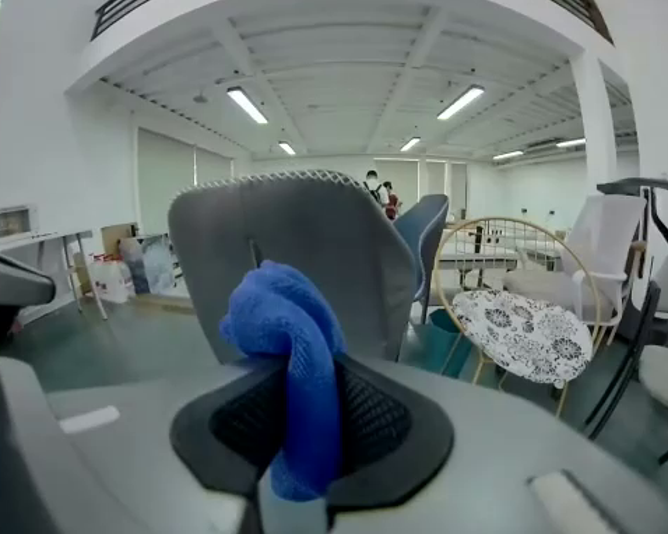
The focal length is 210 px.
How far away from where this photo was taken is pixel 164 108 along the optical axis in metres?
2.313

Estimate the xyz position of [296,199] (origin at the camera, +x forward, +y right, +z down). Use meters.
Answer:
(0.223, -0.040, -0.075)

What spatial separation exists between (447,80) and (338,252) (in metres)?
3.563

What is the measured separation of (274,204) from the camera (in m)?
0.227

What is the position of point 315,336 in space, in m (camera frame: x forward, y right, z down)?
(0.085, -0.007, 0.028)

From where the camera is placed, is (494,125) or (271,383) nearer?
(271,383)

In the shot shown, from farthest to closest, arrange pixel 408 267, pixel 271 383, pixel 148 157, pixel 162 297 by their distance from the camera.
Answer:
pixel 148 157
pixel 162 297
pixel 408 267
pixel 271 383

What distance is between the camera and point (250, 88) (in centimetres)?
233.1

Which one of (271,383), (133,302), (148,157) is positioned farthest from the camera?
(148,157)

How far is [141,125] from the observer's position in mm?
2064

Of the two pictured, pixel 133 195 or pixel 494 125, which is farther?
pixel 494 125

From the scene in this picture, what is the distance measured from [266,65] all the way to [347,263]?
3.025 metres

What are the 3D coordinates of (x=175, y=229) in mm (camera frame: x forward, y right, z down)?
(259, -232, -52)

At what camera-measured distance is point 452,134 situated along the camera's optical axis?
13.344 feet

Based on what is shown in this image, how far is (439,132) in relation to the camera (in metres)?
4.206

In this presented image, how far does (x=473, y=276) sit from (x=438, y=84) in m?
2.808

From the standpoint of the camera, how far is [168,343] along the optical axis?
3.674 ft

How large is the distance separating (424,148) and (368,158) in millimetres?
1401

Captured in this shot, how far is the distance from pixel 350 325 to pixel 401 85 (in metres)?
3.309

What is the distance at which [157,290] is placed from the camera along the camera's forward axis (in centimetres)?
229.2

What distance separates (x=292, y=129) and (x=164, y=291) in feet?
13.087

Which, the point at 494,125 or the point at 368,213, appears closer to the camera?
the point at 368,213

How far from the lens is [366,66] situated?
192.1 cm
